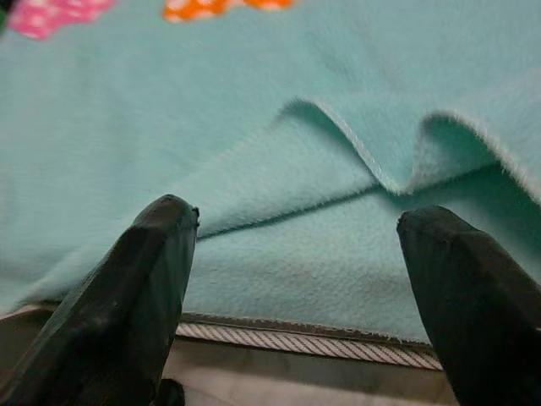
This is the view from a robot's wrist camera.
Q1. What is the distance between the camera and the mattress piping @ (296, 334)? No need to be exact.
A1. 178 millimetres

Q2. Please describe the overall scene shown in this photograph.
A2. A soft turquoise fabric lies across most of the view, with a raised fold on the right side. Pink and orange patches with white dots appear near the top, and a striped edging runs along the bottom beyond the fabric. Two dark gripper fingers extend into the view from the lower left and lower right.

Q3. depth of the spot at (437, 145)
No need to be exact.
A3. 126 millimetres

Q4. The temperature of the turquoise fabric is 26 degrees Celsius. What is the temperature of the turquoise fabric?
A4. 26 degrees Celsius.

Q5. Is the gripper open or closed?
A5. The gripper is open.

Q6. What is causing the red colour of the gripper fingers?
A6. The gripper fingers are not red; they are black.

